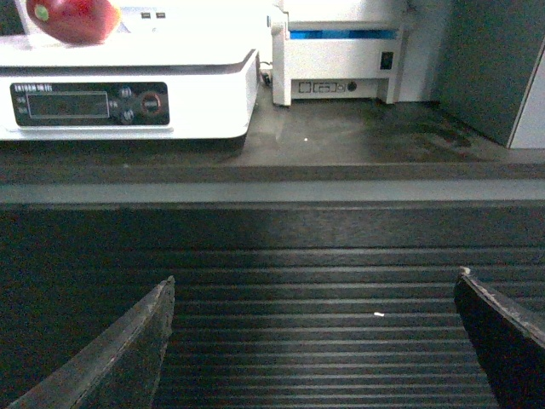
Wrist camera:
- I want the one farther from the camera, the scale at (129,77) or the counter at (341,137).
- The counter lies farther out.
- Depth of the mango at (72,19) from the viewer?
- Roughly 0.305 m.
- Is the spot at pixel (232,376) less than 0.25 m from the camera?
- No
- How far is it from the spot at pixel (231,71) over to the counter at (341,137)?
- It comes to 0.133 m.
- Checking: how far is the spot at pixel (206,13) from the mango at (72,19)?
- Looks like 0.311 m.
- Depth of the spot at pixel (382,368) from the viewer?
- Somewhere near 0.419 m.
- How far away does the spot at pixel (231,71) sit from the point where this was shot?
- Looks like 0.288 m.
- Distance of the spot at pixel (312,96) relative to the scale at (129,77)?
- Straight line: 0.279 m.
